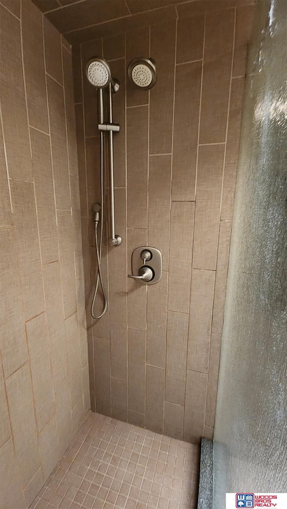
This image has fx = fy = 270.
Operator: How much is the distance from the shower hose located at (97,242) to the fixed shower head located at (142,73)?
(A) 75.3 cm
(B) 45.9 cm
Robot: A
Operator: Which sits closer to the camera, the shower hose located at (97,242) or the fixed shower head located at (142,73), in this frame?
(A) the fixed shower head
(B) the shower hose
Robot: A
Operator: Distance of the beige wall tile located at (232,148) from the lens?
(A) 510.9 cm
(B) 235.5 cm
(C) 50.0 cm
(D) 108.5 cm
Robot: D
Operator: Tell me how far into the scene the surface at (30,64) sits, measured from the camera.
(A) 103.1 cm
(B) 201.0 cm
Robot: A
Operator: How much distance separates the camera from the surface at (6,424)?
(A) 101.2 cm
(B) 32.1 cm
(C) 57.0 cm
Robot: A
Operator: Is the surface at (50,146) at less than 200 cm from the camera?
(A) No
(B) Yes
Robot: B
